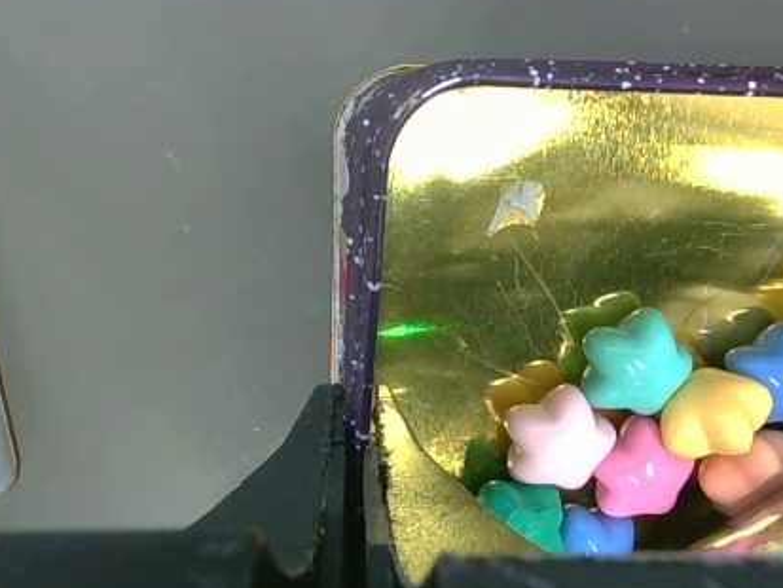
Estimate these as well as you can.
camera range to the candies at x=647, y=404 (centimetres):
15.8
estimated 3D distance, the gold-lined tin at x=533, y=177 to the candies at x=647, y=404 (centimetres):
5.5
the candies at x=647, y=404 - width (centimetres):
2.2
